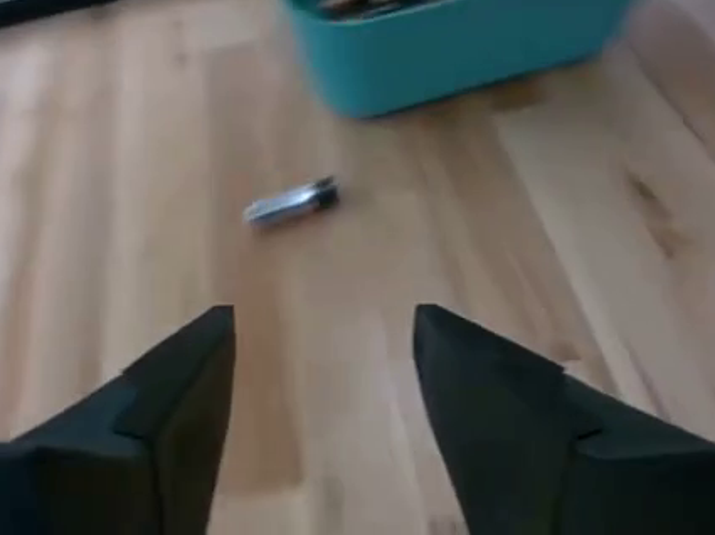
Input: Teleop check — nudging the hand 30 centimeters forward, would it still be short of the silvery-grey battery? Return a boolean.
Output: false
Input: Is the silvery-grey battery on the gripper's line, within 4 centimeters? Return a boolean.
Output: true
